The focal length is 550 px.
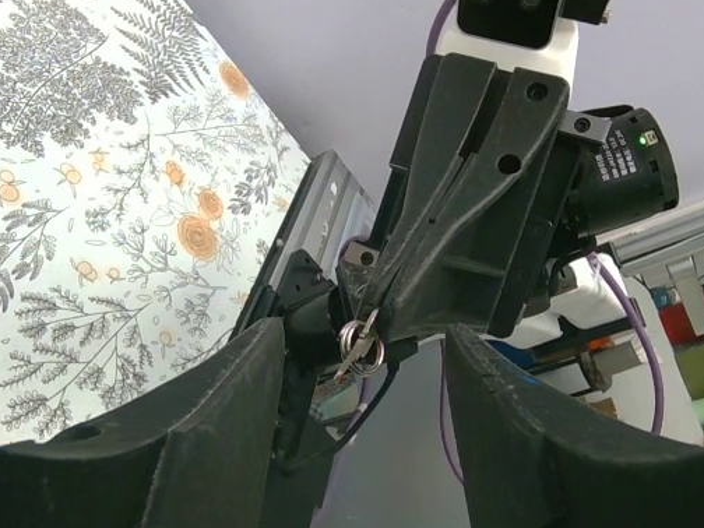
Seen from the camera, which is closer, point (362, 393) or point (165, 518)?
point (165, 518)

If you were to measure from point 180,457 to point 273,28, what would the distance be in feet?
1.955

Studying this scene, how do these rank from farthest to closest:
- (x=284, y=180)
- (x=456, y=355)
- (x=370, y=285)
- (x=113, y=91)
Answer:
(x=284, y=180)
(x=113, y=91)
(x=370, y=285)
(x=456, y=355)

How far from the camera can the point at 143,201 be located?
16.01 inches

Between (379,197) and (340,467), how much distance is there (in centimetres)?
36.5

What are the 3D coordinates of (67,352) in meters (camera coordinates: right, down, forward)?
(-0.163, 0.051, 0.317)

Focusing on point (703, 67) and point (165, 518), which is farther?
point (703, 67)

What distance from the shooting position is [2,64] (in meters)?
0.353

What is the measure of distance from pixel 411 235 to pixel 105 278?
257 mm

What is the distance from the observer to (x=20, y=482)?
43mm

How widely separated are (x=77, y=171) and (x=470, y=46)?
0.274 m

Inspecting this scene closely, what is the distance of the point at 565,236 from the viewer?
1.002 ft

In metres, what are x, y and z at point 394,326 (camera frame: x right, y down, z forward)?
(0.012, 0.017, 0.151)

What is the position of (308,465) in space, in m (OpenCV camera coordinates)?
(-0.035, 0.160, 0.435)

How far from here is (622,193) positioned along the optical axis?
26.8 centimetres

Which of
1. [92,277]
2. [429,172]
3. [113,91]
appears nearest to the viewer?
[429,172]

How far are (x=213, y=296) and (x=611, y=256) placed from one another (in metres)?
0.396

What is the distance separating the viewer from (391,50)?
0.593 m

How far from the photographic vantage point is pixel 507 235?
0.207 meters

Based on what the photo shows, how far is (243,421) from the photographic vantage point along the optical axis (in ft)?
0.334

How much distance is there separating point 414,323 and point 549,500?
0.107 meters

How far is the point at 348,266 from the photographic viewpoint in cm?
23.7
